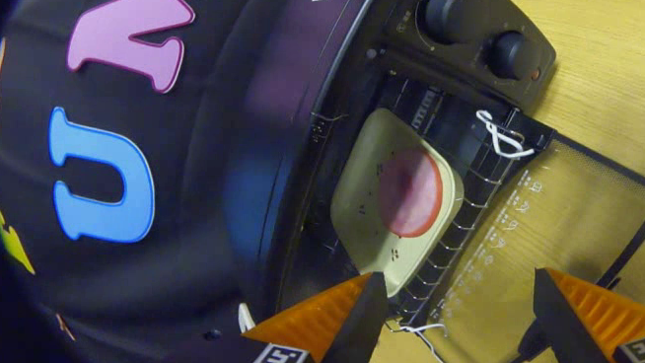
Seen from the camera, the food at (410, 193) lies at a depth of 24.3 cm.
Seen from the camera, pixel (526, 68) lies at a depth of 16.5 cm.
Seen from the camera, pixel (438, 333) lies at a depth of 31.0 cm.
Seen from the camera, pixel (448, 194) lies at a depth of 20.8 cm.
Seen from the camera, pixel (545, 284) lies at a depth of 11.1 cm.
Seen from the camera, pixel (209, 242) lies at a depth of 83.4 cm.
